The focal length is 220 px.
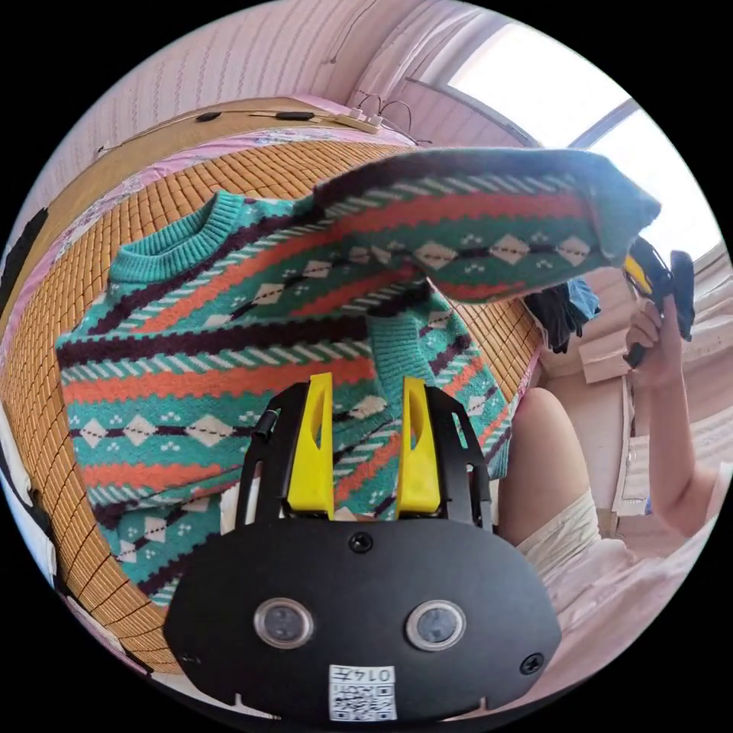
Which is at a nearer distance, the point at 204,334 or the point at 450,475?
the point at 450,475

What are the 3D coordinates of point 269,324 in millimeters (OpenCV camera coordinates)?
(-109, -55, 220)

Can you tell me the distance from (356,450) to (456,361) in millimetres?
194

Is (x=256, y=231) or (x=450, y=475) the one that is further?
(x=256, y=231)

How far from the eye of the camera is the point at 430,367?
277 millimetres

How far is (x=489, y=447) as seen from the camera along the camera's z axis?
291 mm

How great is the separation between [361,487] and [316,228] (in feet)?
1.10

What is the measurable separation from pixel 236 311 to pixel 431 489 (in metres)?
0.25

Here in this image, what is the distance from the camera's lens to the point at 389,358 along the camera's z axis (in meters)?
0.26

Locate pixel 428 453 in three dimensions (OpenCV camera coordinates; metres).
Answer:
(0.023, 0.030, 0.076)

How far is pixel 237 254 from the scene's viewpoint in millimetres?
219

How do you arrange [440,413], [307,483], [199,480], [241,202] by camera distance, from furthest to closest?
[241,202] > [199,480] > [440,413] > [307,483]

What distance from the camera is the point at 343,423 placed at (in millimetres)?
220

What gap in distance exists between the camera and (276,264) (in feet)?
0.77

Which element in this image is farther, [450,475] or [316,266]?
[316,266]

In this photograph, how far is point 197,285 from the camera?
194 mm

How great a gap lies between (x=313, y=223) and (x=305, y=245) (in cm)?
4.8

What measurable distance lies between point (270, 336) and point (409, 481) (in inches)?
8.16

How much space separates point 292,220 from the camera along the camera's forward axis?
0.25 meters

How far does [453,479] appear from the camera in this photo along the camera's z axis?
0.222 ft

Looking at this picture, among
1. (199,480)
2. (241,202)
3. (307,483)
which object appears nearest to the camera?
(307,483)

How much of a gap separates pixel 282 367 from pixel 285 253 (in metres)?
0.15

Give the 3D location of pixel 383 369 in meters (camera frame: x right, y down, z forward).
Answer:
(0.018, -0.006, 0.253)
